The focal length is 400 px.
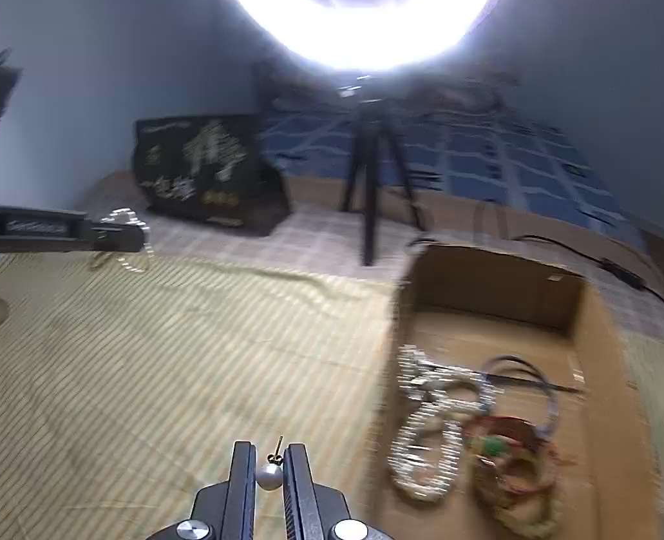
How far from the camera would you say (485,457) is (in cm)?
20.2

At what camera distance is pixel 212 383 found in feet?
0.931

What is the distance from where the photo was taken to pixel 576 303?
0.312 m

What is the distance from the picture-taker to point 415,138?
923mm

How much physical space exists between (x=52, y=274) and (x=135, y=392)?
0.270 m

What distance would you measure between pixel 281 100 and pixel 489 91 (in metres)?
0.622

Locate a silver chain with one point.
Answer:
(426,436)

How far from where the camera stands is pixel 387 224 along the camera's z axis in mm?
503

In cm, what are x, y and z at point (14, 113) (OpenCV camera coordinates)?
(-48.9, -29.3, 45.8)

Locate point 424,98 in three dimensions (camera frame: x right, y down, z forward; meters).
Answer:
(0.280, -0.501, 1.052)

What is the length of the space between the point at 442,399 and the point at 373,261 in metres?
0.199

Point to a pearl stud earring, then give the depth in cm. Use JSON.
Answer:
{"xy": [269, 473], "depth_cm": 10.3}

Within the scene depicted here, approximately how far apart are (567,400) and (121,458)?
342mm

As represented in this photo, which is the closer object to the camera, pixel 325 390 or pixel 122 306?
pixel 325 390

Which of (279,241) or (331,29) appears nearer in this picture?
(331,29)

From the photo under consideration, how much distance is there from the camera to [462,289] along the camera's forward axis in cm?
34.1

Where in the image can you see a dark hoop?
[524, 364]

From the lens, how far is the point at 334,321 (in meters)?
0.344

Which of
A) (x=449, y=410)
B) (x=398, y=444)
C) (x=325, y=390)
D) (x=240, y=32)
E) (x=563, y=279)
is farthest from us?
(x=240, y=32)

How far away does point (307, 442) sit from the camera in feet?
0.798
